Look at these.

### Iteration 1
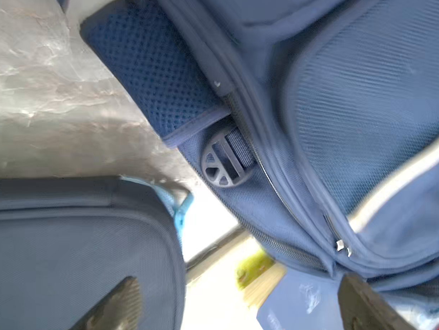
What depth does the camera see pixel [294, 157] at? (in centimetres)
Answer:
Close to 12.6 cm.
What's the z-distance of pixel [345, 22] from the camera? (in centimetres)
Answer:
The depth is 11.1 cm.
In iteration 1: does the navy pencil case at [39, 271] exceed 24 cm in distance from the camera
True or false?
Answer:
false

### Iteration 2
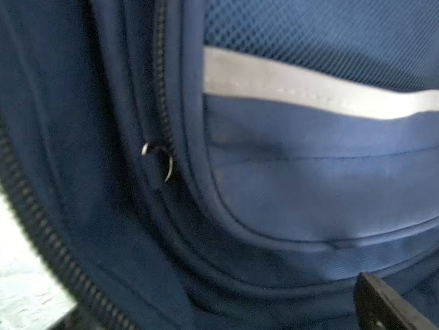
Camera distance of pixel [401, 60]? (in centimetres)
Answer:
It's 9.3 cm away.
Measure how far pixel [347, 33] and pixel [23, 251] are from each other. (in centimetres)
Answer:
~17.9 cm
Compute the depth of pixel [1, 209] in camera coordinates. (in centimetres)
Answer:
Maybe 12.8 cm.
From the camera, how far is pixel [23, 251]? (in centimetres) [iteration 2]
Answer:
13.7 cm from the camera.
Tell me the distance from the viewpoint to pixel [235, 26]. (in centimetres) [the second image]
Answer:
That's 6.1 cm.
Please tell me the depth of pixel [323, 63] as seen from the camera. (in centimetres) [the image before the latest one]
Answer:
11.4 cm, roughly.
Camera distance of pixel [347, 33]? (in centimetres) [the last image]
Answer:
The camera is 7.6 cm from pixel [347, 33].
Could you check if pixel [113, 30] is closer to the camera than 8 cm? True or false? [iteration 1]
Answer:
false
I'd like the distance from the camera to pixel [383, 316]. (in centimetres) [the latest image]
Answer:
Roughly 7.4 cm.
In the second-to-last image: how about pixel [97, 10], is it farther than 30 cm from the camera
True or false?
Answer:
false
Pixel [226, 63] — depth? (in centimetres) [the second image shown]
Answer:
The camera is 6.3 cm from pixel [226, 63].
